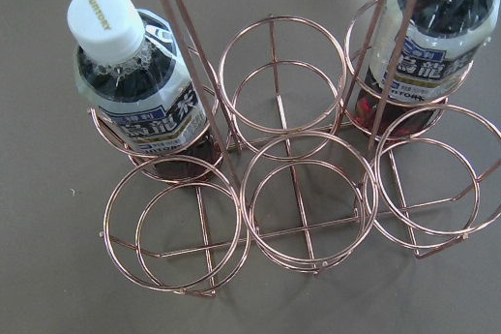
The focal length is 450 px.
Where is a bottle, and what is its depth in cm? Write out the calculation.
Position in the image: (131, 72)
Endpoints: (87, 100), (183, 61)
Span in pixels = √((183 - 87)² + (100 - 61)²) = 104 px
True span ≈ 5.4 cm
Distance from the camera = focal length · true span / span in pixels = 450 · 5.4 / 104 = 23.4 cm
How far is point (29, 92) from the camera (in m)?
0.433
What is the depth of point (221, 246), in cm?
39.0
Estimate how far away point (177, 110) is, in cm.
25.4
